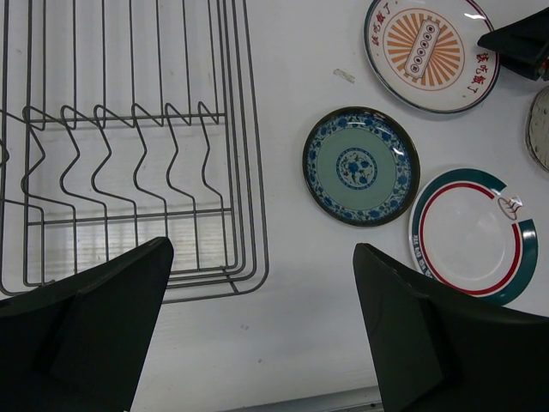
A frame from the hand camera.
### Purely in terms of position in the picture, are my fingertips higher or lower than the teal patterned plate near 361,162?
Lower

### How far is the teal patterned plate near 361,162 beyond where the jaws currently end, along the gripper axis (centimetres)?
About 23.1 centimetres

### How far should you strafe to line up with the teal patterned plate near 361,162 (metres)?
0.113 metres right

